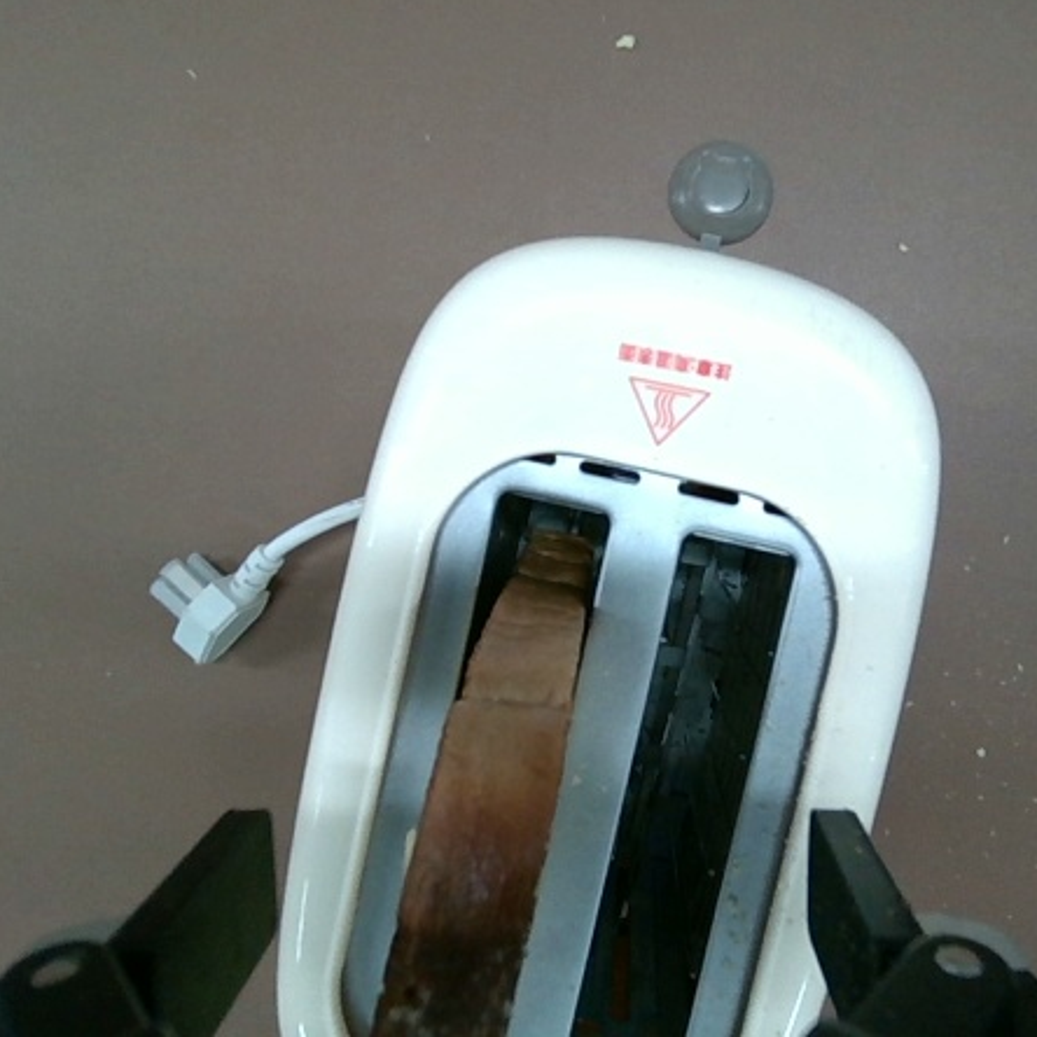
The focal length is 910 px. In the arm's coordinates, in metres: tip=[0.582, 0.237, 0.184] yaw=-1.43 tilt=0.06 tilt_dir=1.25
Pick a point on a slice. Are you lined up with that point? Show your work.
Slice: at (512, 783)
Where the gripper would land: (543, 829)
Gap right in the image ≈ 0.000 m
Gap up in the image ≈ 0.020 m
Image right, in the arm's axes = (cos(yaw), sin(yaw)) = (cos(-1.43), sin(-1.43)) = (0.140, -0.990)
Image up, in the arm's axes = (-sin(yaw), cos(yaw)) = (0.990, 0.140)
Move = gap right × image right + gap up × image up = 0.000 × (0.140, -0.990) + 0.020 × (0.990, 0.140) = (0.020, 0.003) m
Target = tip + move = (0.582, 0.237) + (0.020, 0.003) = (0.602, 0.240) m
Distance to move = √(0.020² + 0.003²) = 0.02022 m
Lined up (within 0.02 m)? 0.02022 ≥ 0.02, so no
